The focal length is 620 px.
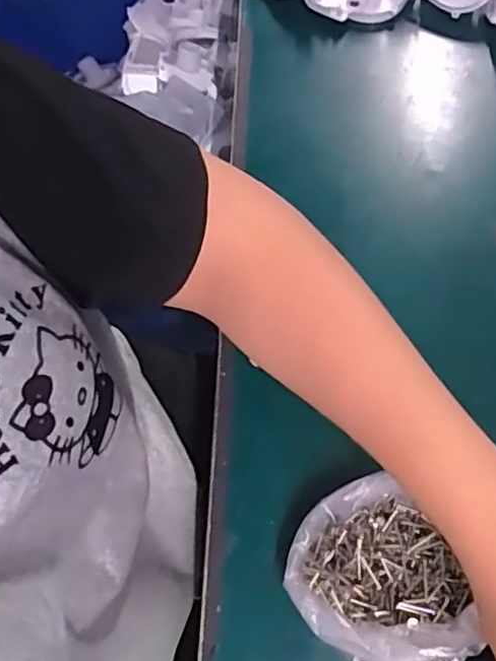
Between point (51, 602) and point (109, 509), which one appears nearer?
point (51, 602)

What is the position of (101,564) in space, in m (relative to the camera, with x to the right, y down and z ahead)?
(-0.072, 0.120, 0.332)

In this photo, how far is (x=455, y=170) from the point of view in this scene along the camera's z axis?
1.446ft

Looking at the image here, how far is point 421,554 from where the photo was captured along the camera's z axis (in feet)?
1.065

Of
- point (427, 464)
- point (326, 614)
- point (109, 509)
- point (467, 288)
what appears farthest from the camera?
point (467, 288)

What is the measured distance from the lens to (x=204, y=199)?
12.19 inches

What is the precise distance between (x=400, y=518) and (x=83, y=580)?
0.537ft

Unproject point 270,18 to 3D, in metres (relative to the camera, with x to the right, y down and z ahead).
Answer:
(0.022, -0.245, 0.501)

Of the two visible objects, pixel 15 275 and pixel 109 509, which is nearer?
pixel 15 275

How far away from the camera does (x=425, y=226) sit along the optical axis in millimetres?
436

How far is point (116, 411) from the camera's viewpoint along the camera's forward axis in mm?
340

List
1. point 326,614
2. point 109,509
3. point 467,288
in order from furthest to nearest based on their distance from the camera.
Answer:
1. point 467,288
2. point 109,509
3. point 326,614

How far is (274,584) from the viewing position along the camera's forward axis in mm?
356

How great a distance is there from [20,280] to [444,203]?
29.1 centimetres

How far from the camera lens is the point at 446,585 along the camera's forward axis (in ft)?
1.036

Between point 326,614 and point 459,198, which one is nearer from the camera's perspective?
point 326,614

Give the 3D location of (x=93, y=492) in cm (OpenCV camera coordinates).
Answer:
(-7.6, 8.4, 33.6)

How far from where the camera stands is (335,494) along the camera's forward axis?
336 millimetres

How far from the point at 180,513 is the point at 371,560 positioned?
17.0 cm

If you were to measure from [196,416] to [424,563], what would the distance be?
32.3cm

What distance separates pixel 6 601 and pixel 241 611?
0.136 metres

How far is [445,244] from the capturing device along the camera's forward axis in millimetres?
429

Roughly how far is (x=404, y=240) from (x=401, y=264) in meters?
0.020
